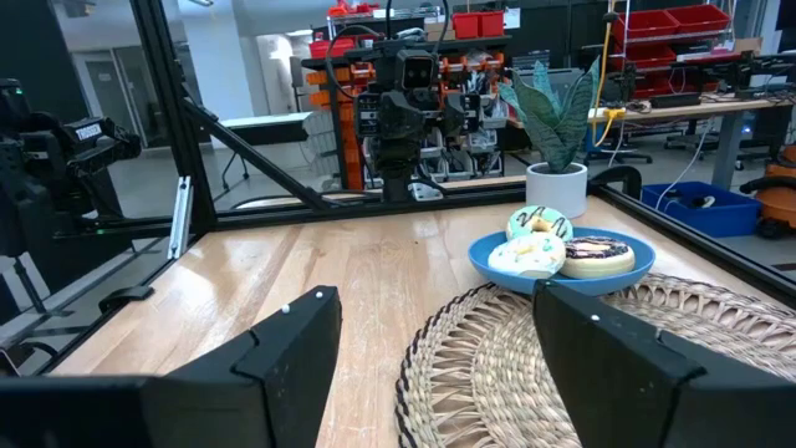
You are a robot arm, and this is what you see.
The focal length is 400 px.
How far must the jaws travel forward to reach the level of the green-frosted donut?

To be level with the green-frosted donut, the gripper must still advance 15.5 inches.

left/right distance from the fingertips to the green-frosted donut

For the fingers to line up with the green-frosted donut, the hand should shift 6.4 inches to the right.

